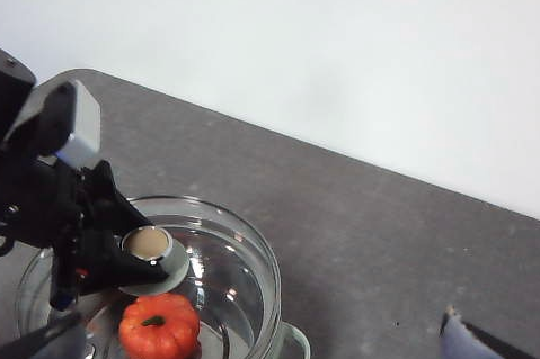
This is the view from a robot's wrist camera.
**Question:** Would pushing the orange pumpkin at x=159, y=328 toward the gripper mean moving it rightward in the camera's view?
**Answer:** yes

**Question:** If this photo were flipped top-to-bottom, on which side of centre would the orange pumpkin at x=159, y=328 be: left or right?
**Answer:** left

